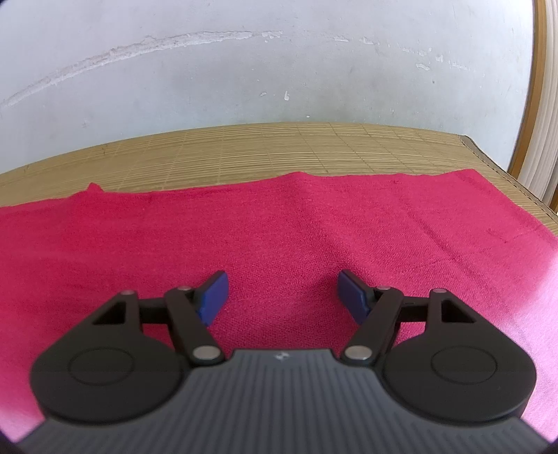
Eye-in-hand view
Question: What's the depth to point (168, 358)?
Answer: Around 5.6 centimetres.

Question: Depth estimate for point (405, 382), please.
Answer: Around 4.9 centimetres.

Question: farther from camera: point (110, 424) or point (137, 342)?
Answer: Point (137, 342).

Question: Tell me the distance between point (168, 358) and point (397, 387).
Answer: Around 5.6 centimetres.

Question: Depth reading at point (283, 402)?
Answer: Around 4.6 centimetres.

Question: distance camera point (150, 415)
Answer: Around 3.9 centimetres.

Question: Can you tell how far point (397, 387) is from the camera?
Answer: Around 4.8 centimetres.

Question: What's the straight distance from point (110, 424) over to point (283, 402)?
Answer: Around 3.7 centimetres.

